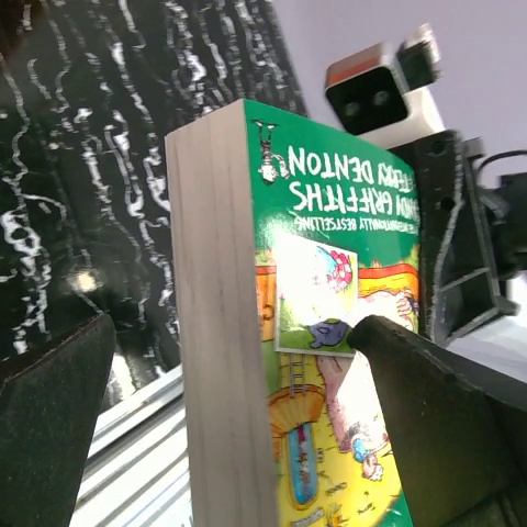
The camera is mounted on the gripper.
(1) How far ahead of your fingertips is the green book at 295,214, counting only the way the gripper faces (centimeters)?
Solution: 1.9 cm
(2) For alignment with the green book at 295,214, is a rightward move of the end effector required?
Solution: Yes
